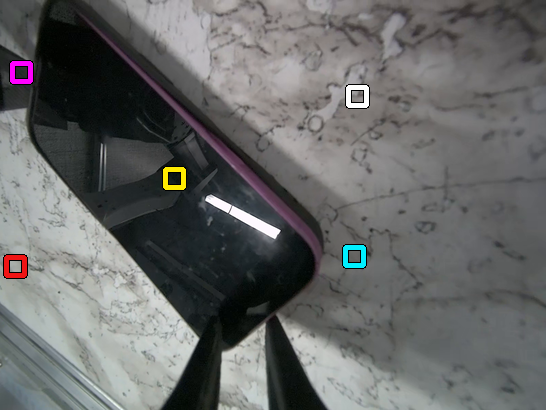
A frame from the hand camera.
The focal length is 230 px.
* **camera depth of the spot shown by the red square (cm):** 16.2
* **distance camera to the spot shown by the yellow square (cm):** 8.9
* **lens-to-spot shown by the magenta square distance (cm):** 9.8
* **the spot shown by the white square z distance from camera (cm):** 7.6
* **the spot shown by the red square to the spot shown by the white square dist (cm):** 26.4
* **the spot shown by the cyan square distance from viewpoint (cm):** 9.1
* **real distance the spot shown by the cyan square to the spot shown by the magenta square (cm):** 17.5
